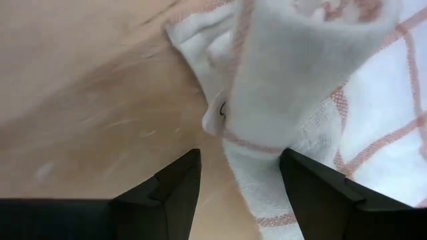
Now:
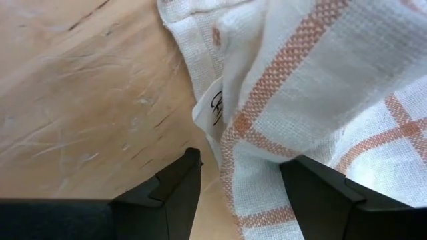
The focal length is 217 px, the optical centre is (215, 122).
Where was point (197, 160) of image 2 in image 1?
on the gripper
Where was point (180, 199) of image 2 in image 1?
on the gripper
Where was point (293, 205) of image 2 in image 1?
on the gripper
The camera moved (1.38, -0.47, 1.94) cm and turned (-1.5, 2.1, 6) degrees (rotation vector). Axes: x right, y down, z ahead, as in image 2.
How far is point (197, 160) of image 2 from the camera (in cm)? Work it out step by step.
Match in image 1: it moves with the camera, so can't triangulate
Depth by eye ≈ 9.3 cm
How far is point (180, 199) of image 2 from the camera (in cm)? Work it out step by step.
Match in image 1: it moves with the camera, so can't triangulate
Depth by eye ≈ 7.1 cm
